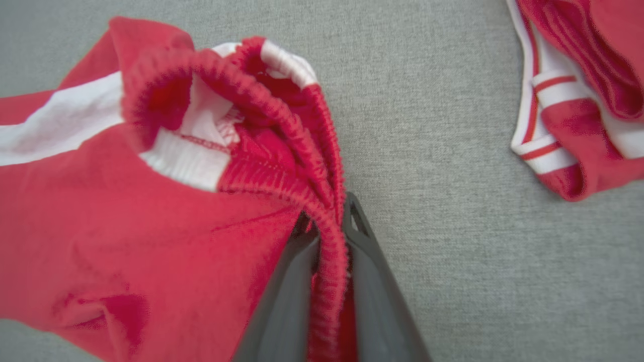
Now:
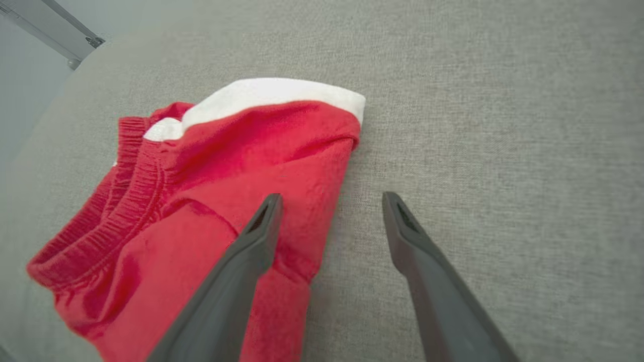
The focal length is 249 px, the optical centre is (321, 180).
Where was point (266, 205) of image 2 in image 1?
moved
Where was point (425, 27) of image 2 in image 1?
out of view
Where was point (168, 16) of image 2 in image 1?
out of view
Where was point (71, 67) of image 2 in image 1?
out of view
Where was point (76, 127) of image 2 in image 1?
out of view
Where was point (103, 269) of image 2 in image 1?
out of view
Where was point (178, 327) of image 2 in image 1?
on the gripper
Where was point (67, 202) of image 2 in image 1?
out of view
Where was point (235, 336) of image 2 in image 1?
on the gripper
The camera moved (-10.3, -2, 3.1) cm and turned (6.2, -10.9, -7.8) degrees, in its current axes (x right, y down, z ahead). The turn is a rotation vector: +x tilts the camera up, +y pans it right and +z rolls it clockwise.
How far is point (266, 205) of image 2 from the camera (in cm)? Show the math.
Same point in image 1: it moved, so can't triangulate
Estimated depth ≈ 9.8 cm
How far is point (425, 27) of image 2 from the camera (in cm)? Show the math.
Same point in image 1: out of view, so can't triangulate
Estimated depth ≈ 17.6 cm
